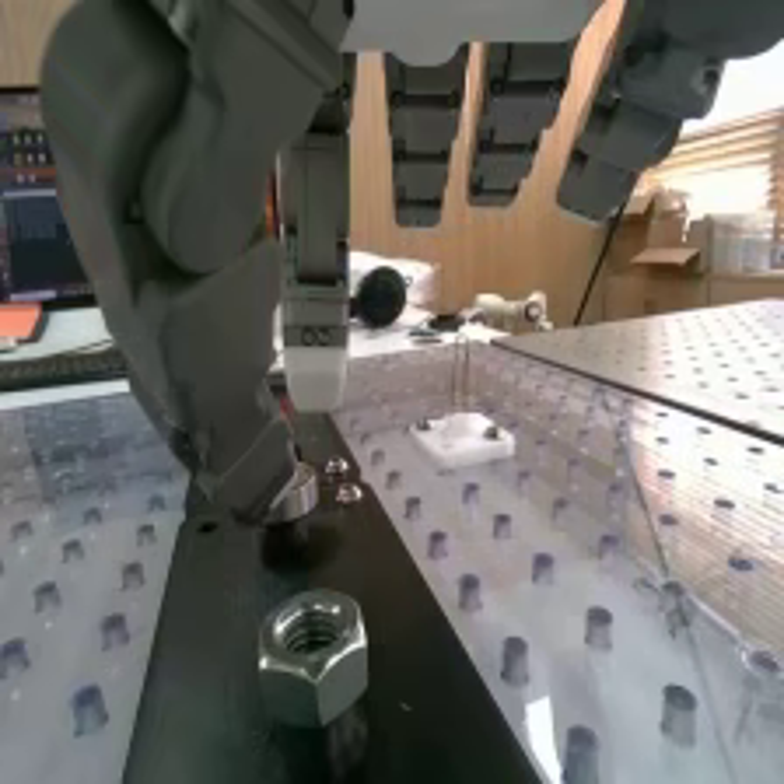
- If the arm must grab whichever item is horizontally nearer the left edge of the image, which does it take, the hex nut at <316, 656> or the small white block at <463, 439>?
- the hex nut
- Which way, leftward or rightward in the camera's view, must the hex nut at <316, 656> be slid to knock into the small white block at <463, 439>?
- rightward
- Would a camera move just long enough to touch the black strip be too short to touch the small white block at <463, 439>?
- yes
